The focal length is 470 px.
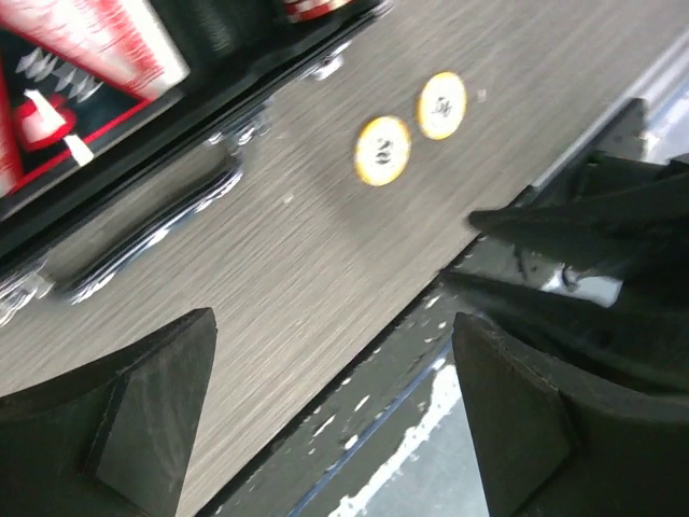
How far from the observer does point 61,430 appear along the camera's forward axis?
0.217ft

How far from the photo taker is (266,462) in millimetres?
306

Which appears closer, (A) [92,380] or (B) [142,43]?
(A) [92,380]

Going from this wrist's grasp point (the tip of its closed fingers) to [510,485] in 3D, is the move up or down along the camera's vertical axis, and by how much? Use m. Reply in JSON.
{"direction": "down", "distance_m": 0.028}

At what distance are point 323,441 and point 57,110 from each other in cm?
26.8

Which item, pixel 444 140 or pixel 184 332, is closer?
pixel 184 332

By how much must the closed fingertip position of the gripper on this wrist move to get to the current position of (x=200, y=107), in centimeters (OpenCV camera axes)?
(-4.7, -7.3, 1.7)

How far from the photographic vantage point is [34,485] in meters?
0.061

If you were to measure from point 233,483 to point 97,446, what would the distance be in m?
0.251

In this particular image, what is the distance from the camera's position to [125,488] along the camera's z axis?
3.37 inches

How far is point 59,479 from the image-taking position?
0.066 m

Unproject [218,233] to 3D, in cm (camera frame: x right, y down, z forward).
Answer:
(-6.3, -1.3, 23.2)

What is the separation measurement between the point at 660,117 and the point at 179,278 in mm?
512

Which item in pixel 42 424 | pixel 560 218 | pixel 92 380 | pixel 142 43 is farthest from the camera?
pixel 560 218

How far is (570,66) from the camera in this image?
1.188 ft

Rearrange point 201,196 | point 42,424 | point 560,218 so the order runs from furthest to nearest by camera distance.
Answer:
point 201,196 → point 560,218 → point 42,424

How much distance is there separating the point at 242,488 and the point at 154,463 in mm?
230

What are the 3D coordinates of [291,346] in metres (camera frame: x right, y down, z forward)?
(-0.033, 0.054, 0.286)

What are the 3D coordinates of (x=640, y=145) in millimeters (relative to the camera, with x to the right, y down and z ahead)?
(290, -110, 455)

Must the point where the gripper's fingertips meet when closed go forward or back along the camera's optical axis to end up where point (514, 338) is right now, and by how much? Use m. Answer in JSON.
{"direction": "back", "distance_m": 0.042}

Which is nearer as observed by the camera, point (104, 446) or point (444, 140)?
point (104, 446)

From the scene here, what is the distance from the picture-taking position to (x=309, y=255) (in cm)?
27.1

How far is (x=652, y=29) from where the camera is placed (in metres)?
0.420

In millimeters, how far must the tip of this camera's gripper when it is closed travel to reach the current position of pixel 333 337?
159

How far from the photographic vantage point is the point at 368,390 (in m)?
0.345

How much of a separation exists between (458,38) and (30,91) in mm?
234

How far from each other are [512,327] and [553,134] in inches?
9.73
